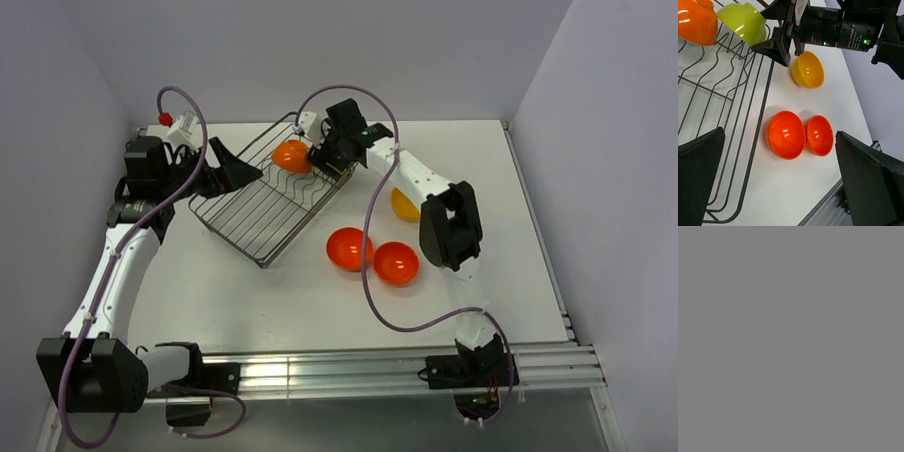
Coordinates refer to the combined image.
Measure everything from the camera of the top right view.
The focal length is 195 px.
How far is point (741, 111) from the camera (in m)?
0.44
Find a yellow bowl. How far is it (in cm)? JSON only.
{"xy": [808, 69], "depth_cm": 60.6}
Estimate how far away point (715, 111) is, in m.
0.40
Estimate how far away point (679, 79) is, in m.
0.36
